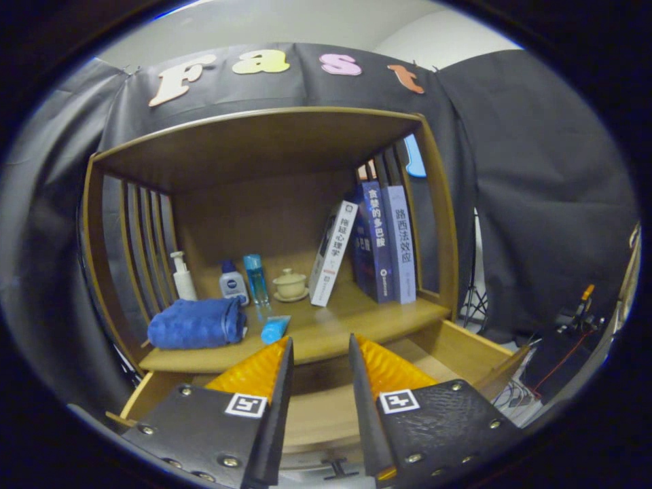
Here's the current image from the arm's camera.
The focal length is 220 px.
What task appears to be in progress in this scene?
Possibly tidying or storing items
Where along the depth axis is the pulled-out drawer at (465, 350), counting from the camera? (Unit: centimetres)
25.5 cm
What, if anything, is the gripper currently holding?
The gripper is not holding anything, as its jaws are open and empty.
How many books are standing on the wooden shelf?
Three books
